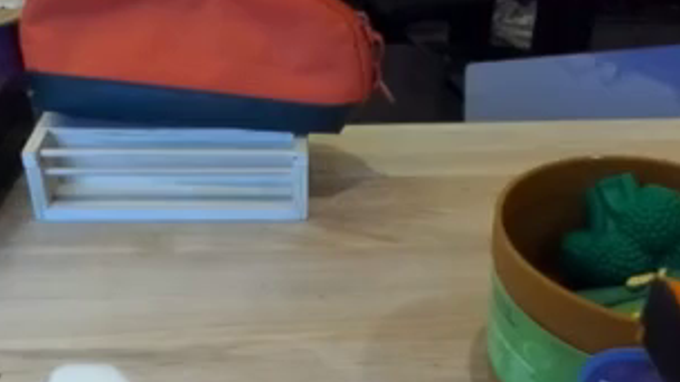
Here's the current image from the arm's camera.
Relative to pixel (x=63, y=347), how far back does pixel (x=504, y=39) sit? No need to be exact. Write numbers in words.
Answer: two hundred forty-eight centimetres
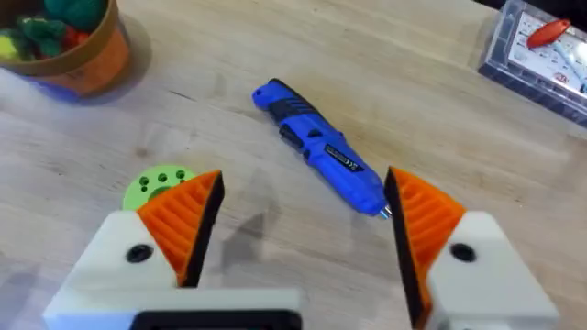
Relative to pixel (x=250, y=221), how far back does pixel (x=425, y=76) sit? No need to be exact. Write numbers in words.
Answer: nine centimetres
